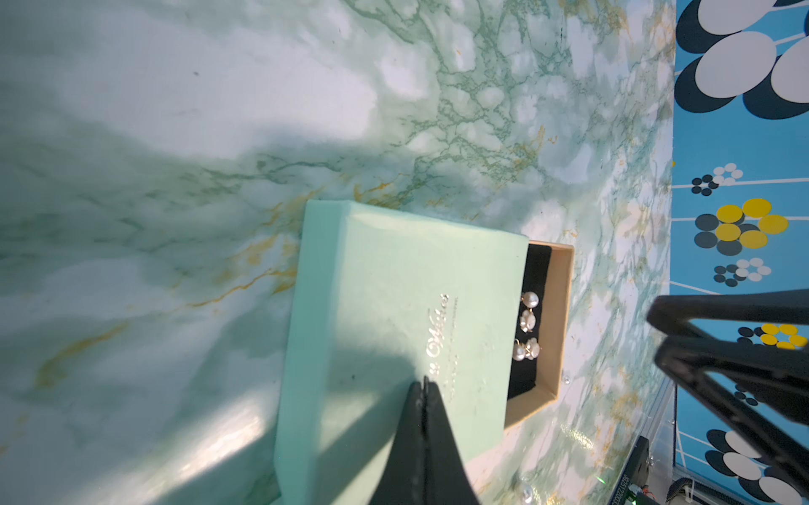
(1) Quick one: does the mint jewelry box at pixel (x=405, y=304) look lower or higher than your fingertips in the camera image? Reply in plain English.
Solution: The mint jewelry box at pixel (x=405, y=304) is higher in the camera image.
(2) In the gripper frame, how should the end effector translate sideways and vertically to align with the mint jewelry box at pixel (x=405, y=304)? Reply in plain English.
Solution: The in-plane displacement from the gripper axis to the mint jewelry box at pixel (x=405, y=304) amounts to 0.2cm to the left and 2.9cm up.
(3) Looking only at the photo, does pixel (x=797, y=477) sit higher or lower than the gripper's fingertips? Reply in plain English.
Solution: In the photo, pixel (x=797, y=477) appears lower than the gripper's fingertips.
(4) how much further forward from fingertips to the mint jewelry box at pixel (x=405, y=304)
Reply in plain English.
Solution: Only counting the approach direction, the mint jewelry box at pixel (x=405, y=304) is forward of the fingertip plane by 1.2cm.
